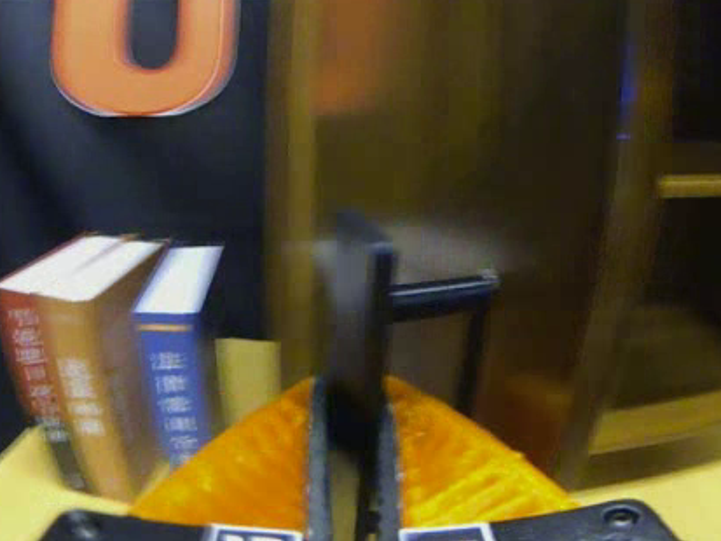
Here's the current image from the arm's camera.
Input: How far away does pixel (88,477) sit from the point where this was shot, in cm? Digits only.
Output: 44.1
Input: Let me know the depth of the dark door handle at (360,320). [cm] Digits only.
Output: 11.7
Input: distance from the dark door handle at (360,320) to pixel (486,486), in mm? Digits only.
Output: 47
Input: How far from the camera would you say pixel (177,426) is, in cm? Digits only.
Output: 40.7
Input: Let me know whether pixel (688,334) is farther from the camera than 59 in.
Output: Nope.
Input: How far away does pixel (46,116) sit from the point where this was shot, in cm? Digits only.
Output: 69.6
